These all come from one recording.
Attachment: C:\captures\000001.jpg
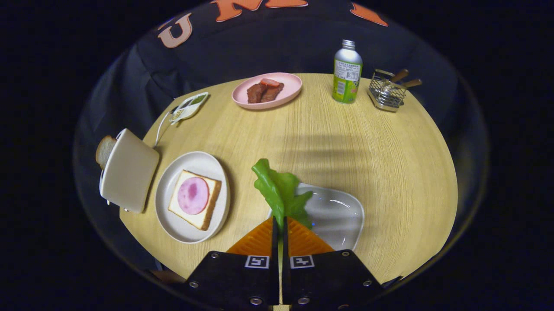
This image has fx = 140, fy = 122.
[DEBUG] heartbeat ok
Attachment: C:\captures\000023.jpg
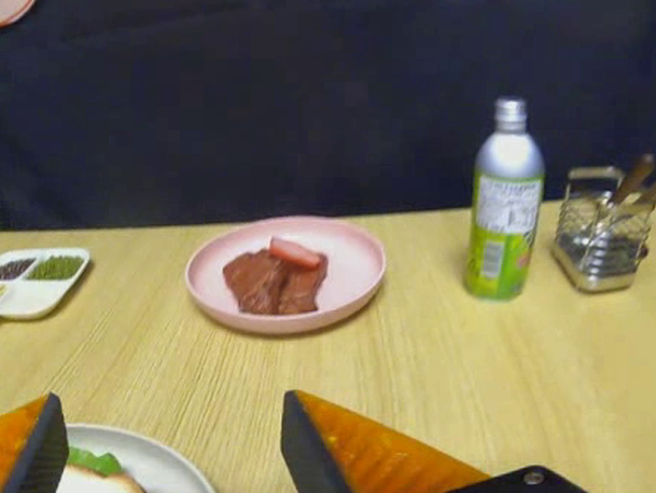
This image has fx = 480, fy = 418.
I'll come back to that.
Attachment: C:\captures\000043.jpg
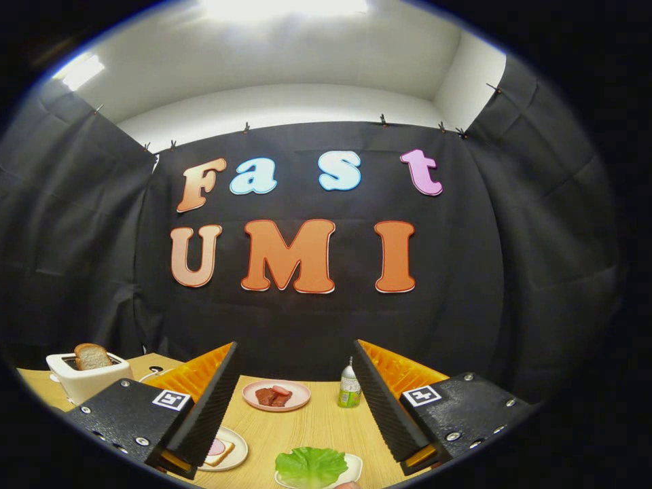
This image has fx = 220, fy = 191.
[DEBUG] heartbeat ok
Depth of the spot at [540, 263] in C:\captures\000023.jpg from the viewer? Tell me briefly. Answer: Looks like 0.470 m.
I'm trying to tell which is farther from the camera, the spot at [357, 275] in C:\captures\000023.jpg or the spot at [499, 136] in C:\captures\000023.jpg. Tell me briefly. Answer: The spot at [357, 275] in C:\captures\000023.jpg is the farther one.
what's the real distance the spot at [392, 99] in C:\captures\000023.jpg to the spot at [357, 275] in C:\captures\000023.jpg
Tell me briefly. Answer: The distance is about 0.295 m.
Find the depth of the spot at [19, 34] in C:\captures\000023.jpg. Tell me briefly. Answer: Looks like 0.613 m.
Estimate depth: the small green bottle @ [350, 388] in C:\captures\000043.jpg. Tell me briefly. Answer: That's 0.429 m.
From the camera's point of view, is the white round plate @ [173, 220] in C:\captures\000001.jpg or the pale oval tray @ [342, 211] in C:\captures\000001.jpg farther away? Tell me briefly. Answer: The white round plate sits farther back.
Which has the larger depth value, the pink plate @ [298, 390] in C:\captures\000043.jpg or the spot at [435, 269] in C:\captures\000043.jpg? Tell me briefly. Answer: Looks like the spot at [435, 269] in C:\captures\000043.jpg.
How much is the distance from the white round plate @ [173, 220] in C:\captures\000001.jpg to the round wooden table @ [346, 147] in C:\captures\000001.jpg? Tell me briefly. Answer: Estimated: 0.383 m.
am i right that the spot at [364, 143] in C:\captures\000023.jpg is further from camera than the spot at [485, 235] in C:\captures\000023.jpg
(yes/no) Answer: Yes
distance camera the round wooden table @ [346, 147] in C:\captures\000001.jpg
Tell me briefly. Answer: It's roughly 0.236 m from the lens.
